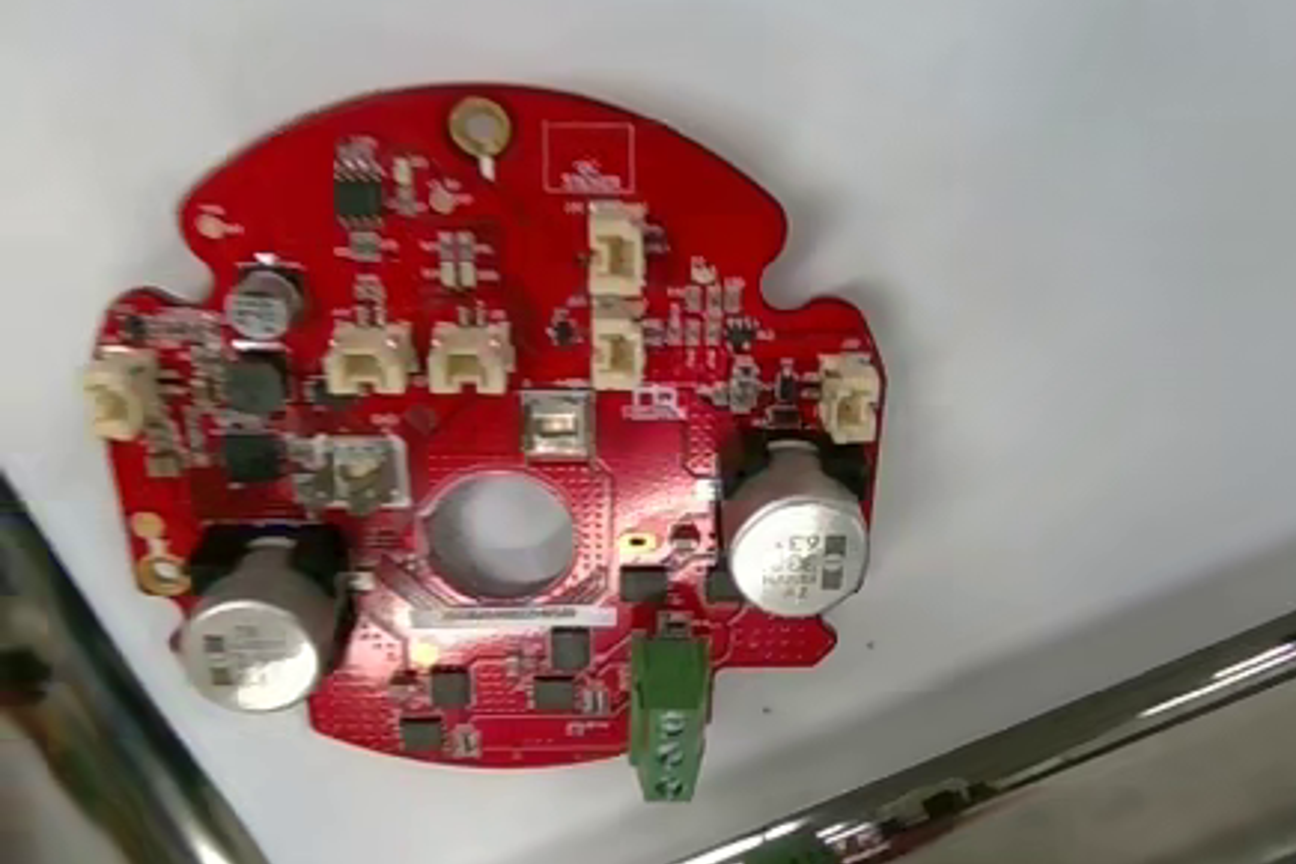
the round red circuit board how wide
In millimetres, please.

About 90 millimetres.

Range to the metal tray? In millimetres, please.

The depth is 161 millimetres.

